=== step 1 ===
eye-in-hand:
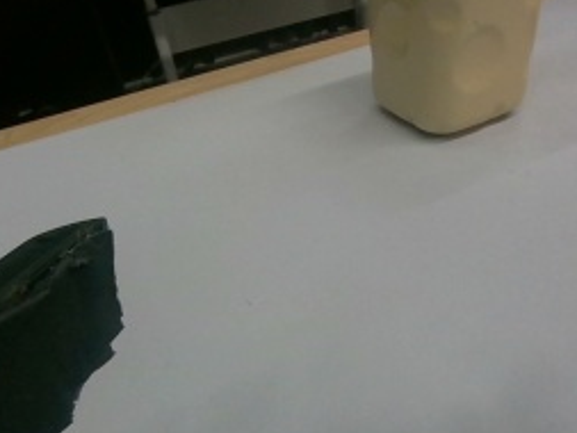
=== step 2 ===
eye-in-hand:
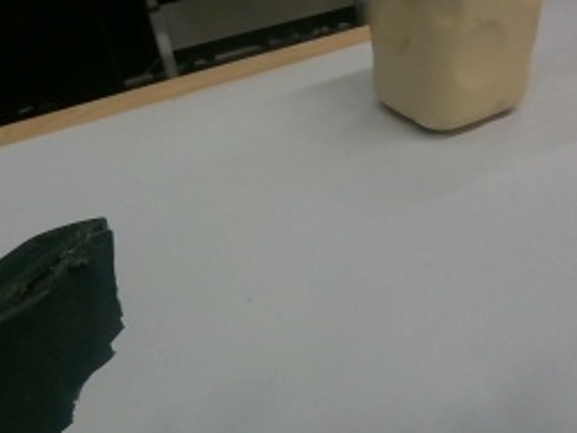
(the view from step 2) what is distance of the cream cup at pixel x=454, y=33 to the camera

I'd say 266 millimetres.

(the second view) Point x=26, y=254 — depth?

Estimated at 77 millimetres.

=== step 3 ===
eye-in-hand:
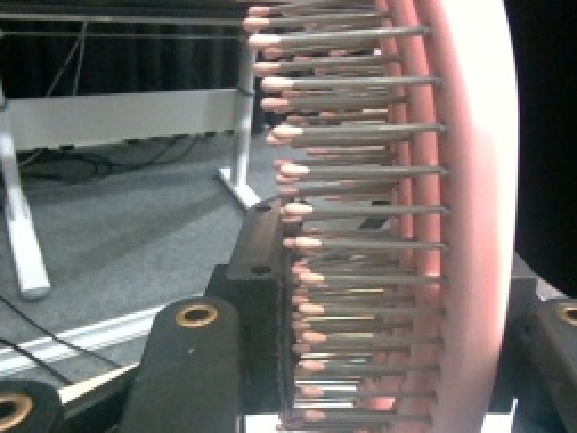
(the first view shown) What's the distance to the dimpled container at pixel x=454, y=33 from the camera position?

266 millimetres, roughly.

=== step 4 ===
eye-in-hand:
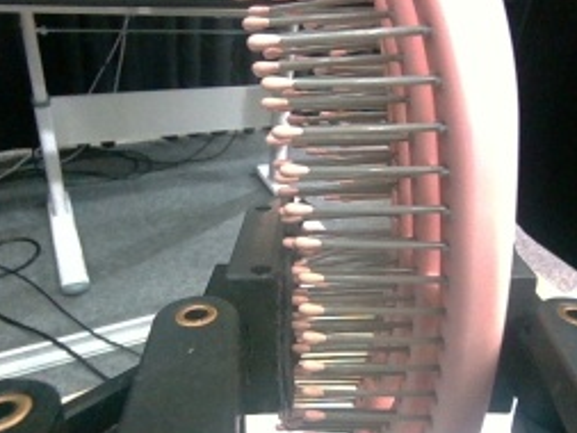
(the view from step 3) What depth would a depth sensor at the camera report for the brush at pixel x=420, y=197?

About 76 millimetres from the camera.

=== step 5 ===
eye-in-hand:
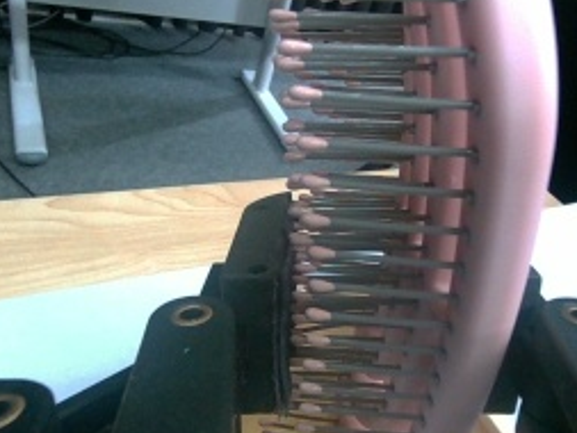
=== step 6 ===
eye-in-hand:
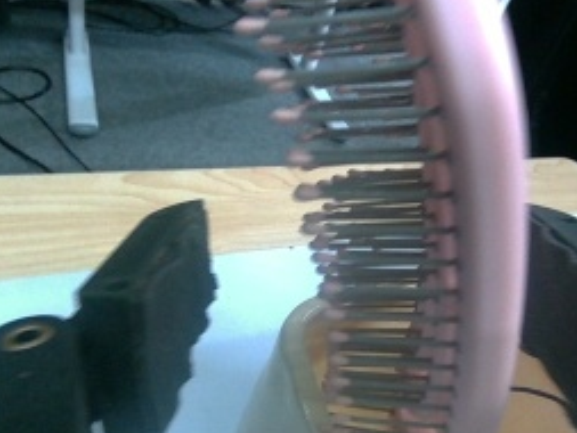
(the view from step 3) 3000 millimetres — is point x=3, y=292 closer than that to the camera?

Yep

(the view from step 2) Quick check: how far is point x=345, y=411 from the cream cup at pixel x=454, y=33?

Straight line: 205 millimetres.

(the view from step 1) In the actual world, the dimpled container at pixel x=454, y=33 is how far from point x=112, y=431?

roughly 251 millimetres

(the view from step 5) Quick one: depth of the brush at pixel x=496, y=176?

It's about 65 millimetres away.

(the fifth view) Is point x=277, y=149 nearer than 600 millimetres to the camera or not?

Nope

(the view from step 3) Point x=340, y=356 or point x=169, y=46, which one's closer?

Point x=340, y=356 is in front.

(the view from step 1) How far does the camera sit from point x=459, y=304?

206 millimetres from the camera.

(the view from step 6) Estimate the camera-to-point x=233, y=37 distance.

Around 1846 millimetres.

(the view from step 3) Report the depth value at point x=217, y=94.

Its depth is about 1686 millimetres.

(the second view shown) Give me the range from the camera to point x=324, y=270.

Approximately 232 millimetres.

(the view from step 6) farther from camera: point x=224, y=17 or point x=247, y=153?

I'd go with point x=224, y=17.

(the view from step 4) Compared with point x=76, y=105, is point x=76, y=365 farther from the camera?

Nope

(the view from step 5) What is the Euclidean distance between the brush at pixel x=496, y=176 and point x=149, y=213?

Estimated: 301 millimetres.

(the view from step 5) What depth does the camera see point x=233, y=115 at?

It's roughly 1644 millimetres from the lens.

